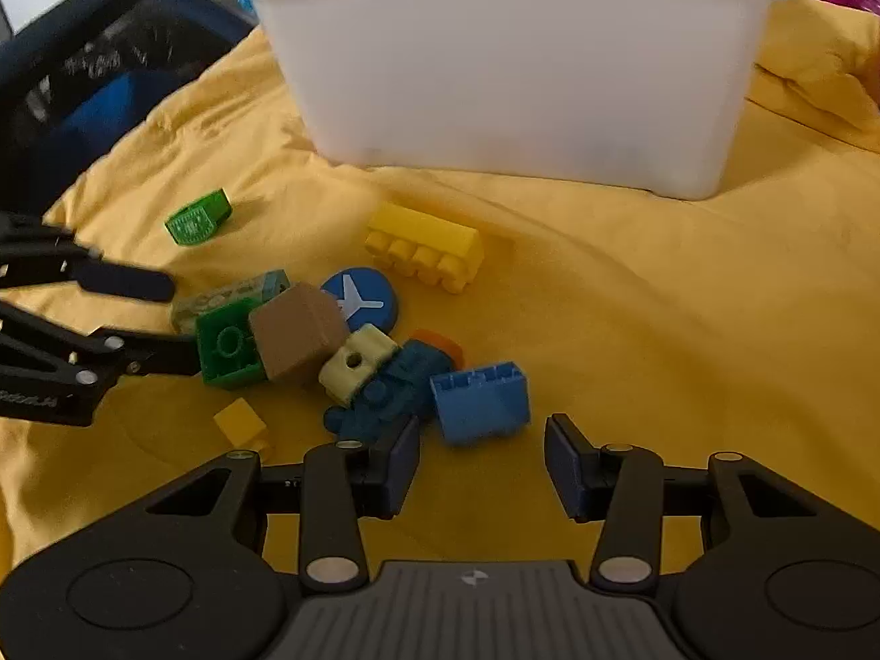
Input: Would the yellow cloth at pixel (721,326) have to move leftward in the picture to reach its centre?
Output: yes
Input: Would the yellow cloth at pixel (721,326) be cut away before the middle if you cropped the photo bit by bit from its right side?
Output: yes
